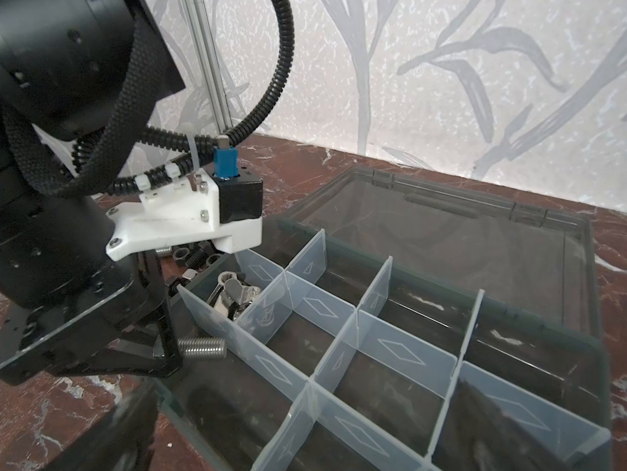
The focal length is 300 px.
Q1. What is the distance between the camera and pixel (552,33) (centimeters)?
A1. 35.3 cm

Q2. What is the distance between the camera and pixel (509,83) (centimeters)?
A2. 40.0 cm

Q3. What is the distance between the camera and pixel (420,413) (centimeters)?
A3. 22.6 cm

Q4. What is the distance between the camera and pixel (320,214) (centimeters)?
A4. 41.3 cm

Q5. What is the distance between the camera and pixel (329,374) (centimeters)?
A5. 21.6 cm

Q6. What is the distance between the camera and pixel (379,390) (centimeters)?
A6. 24.0 cm

